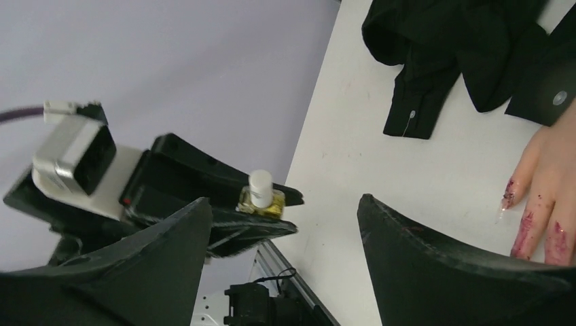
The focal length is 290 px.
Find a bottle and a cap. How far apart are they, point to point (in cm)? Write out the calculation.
Bottle: at (263, 200), depth ≈ 21.5 cm
Cap: at (261, 176), depth ≈ 20.5 cm
Difference in the image plane ≈ 1.7 cm
Depth difference = 21.5 − 20.5 = 1.0 cm
Total distance = √(difference in the image plane² + depth difference²) = √(1.7² + 1.0²) = 2.0 cm
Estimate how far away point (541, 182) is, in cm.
24.1
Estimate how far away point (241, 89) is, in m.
0.763
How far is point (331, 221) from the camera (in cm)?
55.6
